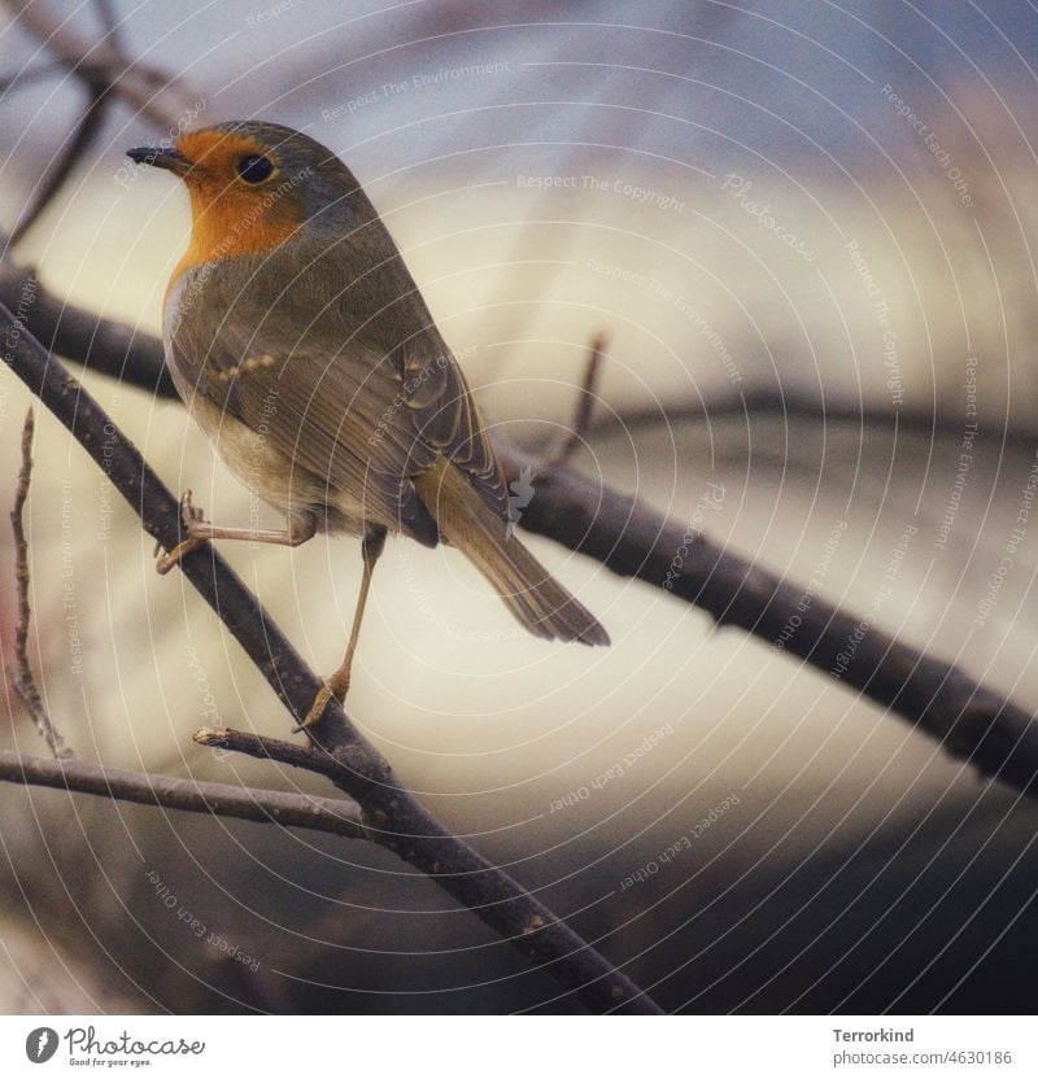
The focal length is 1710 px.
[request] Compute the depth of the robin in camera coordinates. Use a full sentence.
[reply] Seen from the camera, the robin lies at a depth of 12.8 inches.
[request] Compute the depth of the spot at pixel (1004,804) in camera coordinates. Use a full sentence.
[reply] Seen from the camera, the spot at pixel (1004,804) lies at a depth of 13.7 inches.
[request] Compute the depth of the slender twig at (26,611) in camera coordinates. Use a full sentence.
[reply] Seen from the camera, the slender twig at (26,611) lies at a depth of 13.4 inches.
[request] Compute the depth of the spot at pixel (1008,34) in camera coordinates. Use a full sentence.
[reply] Seen from the camera, the spot at pixel (1008,34) lies at a depth of 13.6 inches.
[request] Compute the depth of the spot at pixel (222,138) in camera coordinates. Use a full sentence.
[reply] Seen from the camera, the spot at pixel (222,138) lies at a depth of 12.9 inches.
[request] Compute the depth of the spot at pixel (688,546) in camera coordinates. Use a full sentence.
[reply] Seen from the camera, the spot at pixel (688,546) lies at a depth of 13.4 inches.
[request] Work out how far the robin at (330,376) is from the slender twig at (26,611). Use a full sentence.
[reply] Measured in 3D, the distance from the robin at (330,376) to the slender twig at (26,611) is 3.1 inches.
